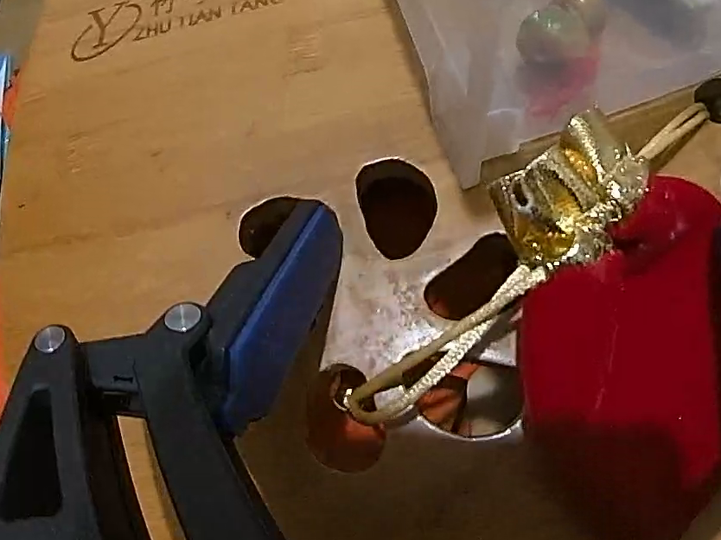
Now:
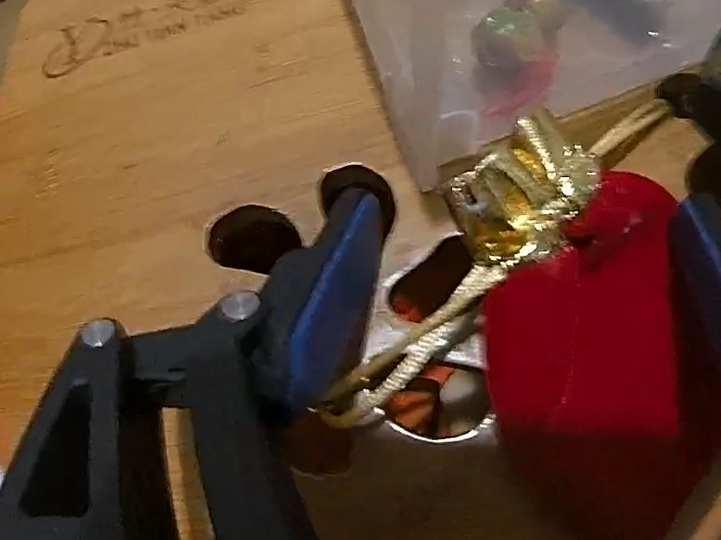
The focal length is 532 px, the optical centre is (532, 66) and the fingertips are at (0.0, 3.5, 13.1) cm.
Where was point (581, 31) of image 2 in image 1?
[622, 33]
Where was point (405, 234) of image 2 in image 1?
[445, 230]
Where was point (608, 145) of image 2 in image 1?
[655, 149]
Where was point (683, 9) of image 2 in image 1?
out of view
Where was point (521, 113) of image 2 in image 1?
[569, 112]
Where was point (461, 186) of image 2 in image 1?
[509, 184]
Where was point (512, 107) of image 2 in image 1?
[556, 105]
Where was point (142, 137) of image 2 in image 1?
[170, 124]
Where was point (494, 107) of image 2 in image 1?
[537, 105]
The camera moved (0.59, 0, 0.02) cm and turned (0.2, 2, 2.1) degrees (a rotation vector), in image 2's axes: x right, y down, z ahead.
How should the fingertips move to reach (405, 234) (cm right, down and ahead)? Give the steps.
In image 1: (445, 230)
Lens distortion: too large to triangulate
Depth ≈ 12.0 cm
Right of the camera ≈ -3.0 cm
Down from the camera ≈ 4.0 cm
From the fingertips = (right, down, depth) - fingertips = (-3.0, 4.0, 12.0) - (0.0, 3.5, 13.1) = (-3.0, 0.5, -1.1) cm
Would closing now pinch that exact spot? maybe
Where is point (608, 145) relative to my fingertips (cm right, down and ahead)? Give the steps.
In image 1: (655, 149)
Lens distortion: too large to triangulate
Depth ≈ 13.7 cm
Right of the camera = (x - centre x) · depth / focal length = (608 - 532) · 13.7 / 532 = 2.0 cm
Down from the camera = (y - centre y) · depth / focal length = (145 - 66) · 13.7 / 532 = 2.0 cm
From the fingertips = (right, down, depth) - fingertips = (2.0, 2.0, 13.7) - (0.0, 3.5, 13.1) = (2.0, -1.5, 0.6) cm
Would closing now pinch that exact spot? maybe
